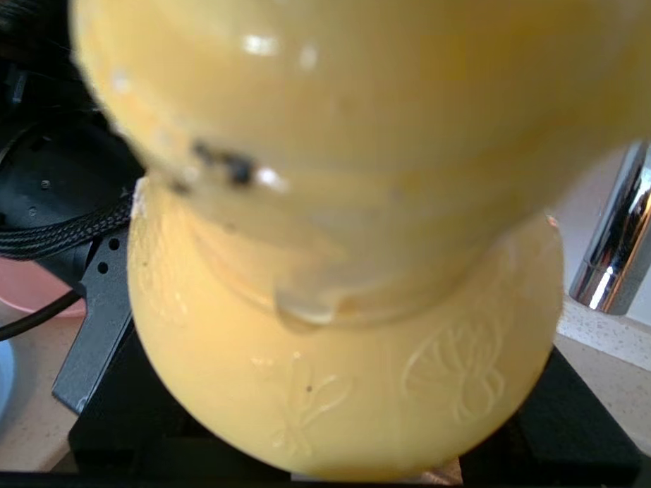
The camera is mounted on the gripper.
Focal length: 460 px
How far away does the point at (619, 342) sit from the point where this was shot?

47.2 cm.

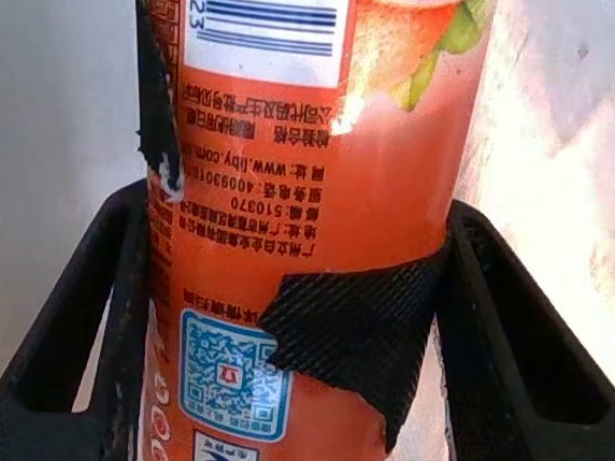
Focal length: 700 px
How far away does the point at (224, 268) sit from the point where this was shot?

9.7 cm.

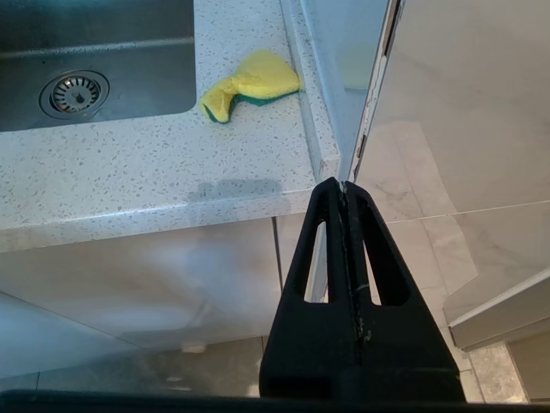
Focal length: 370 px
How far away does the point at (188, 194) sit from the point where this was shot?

32.2 cm.

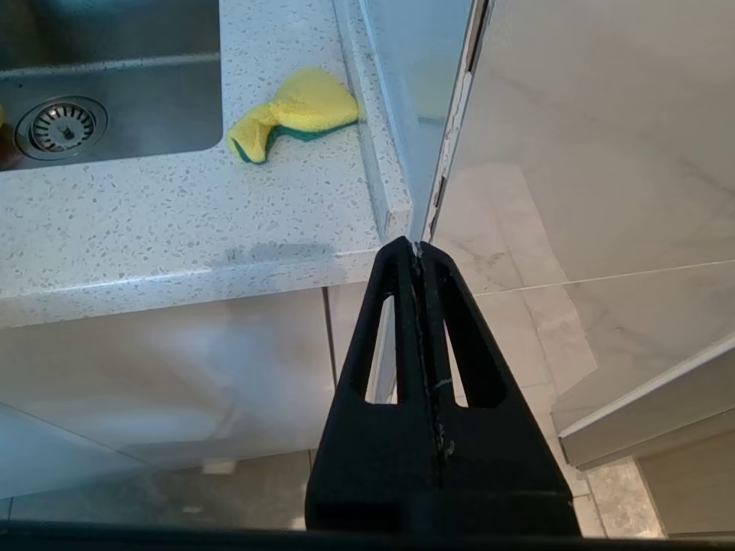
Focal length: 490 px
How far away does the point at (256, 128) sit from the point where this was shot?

34.3 cm.

